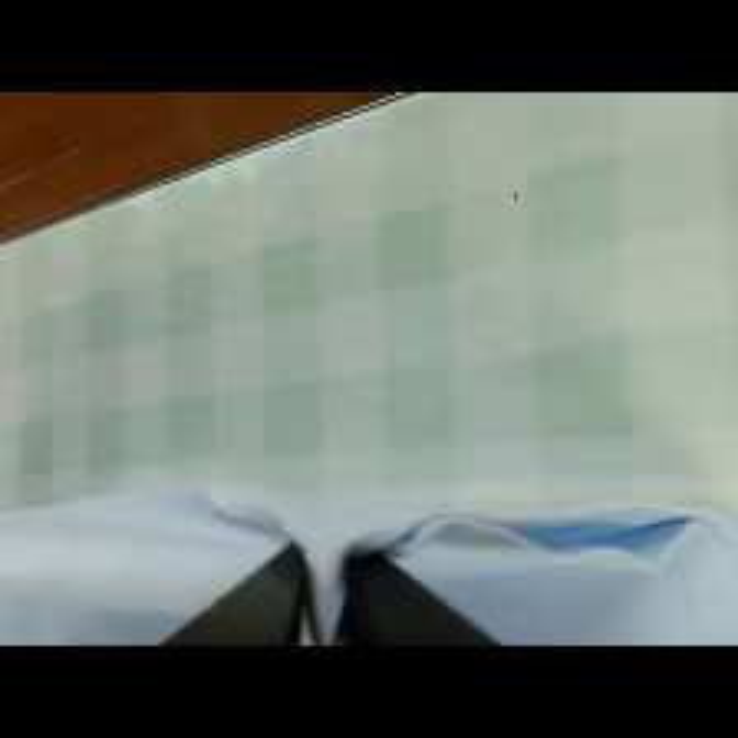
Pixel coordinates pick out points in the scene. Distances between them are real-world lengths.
Q: Please compute the straight-line distance between point (406, 199) and point (614, 202).
A: 10.2 cm or so.
Q: So how far is point (140, 482) from point (84, 512)?
A: That's roughly 5.7 cm.
Q: Which is at less depth: point (380, 614) or point (140, 482)?
A: Point (380, 614) is nearer the lens.
Q: does point (324, 515) sit closer to the lens than point (84, 512) does
A: Yes
Q: Which sits further from the lens, point (406, 199) or point (103, 235)?
A: Point (103, 235), by depth.
